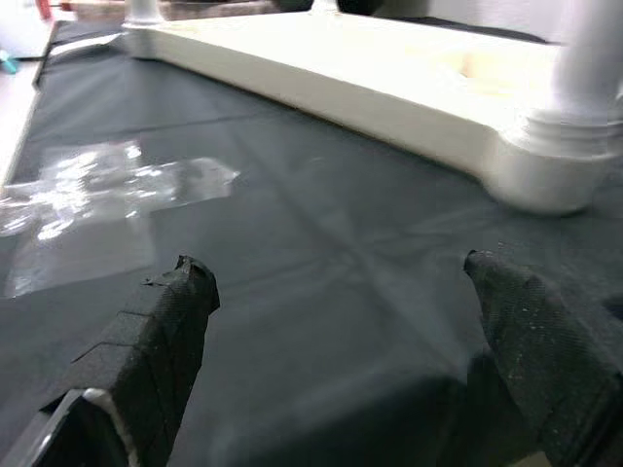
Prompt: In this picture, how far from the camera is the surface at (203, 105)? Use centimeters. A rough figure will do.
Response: Estimated at 37 cm.

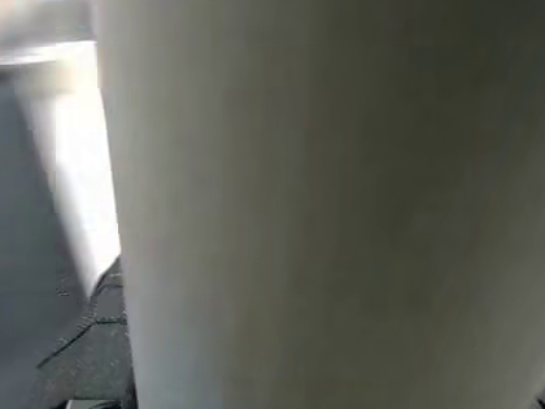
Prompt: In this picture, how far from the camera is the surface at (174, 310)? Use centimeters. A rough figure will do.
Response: Estimated at 6 cm.

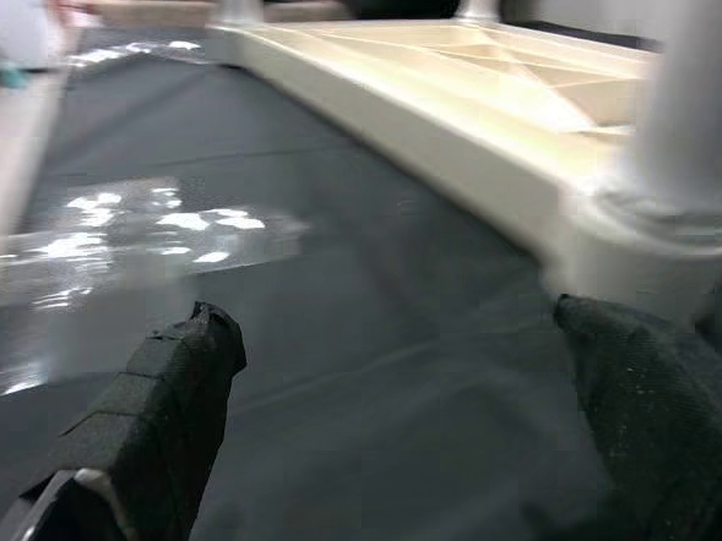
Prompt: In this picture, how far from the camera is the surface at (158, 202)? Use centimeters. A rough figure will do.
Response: Estimated at 25 cm.

